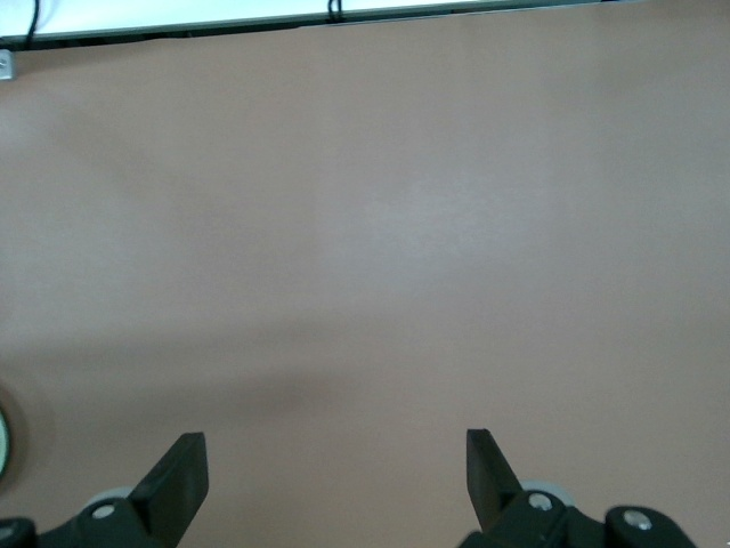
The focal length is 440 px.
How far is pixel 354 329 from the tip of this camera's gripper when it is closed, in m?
0.475

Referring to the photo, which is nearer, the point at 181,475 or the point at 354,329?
the point at 181,475

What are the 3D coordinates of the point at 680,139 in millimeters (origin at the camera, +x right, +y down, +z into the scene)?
(457, -199, 638)

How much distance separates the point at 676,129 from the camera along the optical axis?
0.638 m

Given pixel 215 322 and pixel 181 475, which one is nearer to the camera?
pixel 181 475

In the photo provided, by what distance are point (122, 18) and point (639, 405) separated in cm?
93.6

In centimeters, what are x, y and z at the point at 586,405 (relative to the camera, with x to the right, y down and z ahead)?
(32.3, 19.2, 64.6)

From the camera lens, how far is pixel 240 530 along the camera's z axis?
0.643m

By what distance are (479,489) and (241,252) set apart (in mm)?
553

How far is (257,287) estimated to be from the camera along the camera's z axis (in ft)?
2.084

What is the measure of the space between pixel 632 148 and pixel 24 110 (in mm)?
877

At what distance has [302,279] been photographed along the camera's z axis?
25.04 inches

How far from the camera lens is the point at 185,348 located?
635 mm

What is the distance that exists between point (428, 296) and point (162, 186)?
413 millimetres

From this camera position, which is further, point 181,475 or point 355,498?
point 355,498

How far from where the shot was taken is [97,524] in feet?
0.322

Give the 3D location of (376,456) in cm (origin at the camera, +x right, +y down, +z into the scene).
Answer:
(1.3, 26.3, 64.4)

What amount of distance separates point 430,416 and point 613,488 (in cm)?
29.5

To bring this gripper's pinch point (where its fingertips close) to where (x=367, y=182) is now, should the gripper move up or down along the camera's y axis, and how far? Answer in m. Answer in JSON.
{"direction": "up", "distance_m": 0.194}

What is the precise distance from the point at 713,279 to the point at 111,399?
2.950 ft

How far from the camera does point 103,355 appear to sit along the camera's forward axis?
633 mm

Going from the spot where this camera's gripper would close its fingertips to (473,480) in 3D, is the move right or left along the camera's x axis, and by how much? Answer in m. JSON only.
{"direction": "right", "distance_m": 0.044}

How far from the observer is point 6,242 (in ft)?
2.057

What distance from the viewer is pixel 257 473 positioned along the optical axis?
0.642m

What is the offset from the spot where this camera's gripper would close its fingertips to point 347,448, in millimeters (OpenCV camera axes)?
(-19, 192, 479)
